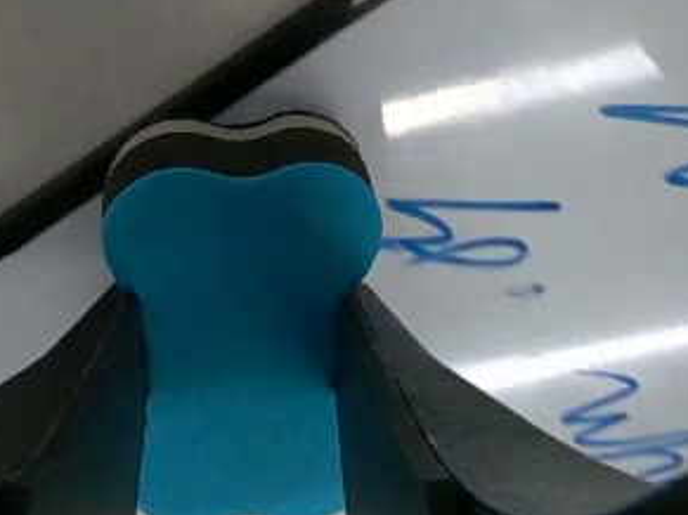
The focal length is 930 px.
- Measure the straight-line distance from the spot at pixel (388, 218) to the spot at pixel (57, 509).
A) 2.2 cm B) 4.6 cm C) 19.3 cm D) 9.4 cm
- D) 9.4 cm
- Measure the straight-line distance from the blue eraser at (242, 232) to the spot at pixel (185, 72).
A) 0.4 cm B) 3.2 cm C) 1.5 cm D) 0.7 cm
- B) 3.2 cm
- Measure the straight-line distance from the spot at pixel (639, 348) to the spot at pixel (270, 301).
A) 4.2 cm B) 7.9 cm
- B) 7.9 cm
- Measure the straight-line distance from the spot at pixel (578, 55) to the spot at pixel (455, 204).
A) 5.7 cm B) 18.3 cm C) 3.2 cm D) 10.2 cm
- C) 3.2 cm
